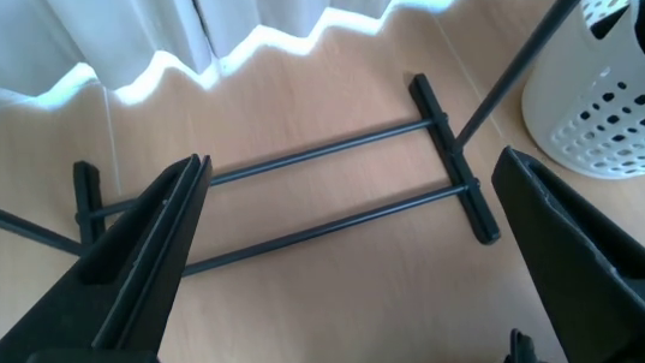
Query: How far away does the point at (354,353) sit from the point where this was shot? Reply in plain English.
Result: Measured from the camera, the point at (354,353) is 721 mm away.
Query: Give me the depth of the point at (227,15). Reply in plain English.
Result: The depth of the point at (227,15) is 824 mm.
Query: What depth would a depth sensor at the camera report for the point at (375,0)? Reply in plain English.
Result: Relative to the camera, the point at (375,0) sits at a depth of 937 mm.
Query: How far away from the viewer does the point at (457,236) sit? Reply in plain English.
Result: The depth of the point at (457,236) is 804 mm.
Query: How far does the point at (190,334) lie from the point of view of this shot? Reply in plain English.
Result: The range from the camera to the point at (190,334) is 725 mm.
Query: 1000 mm — is the point at (439,361) closer than that to the camera? Return a boolean.
Result: true
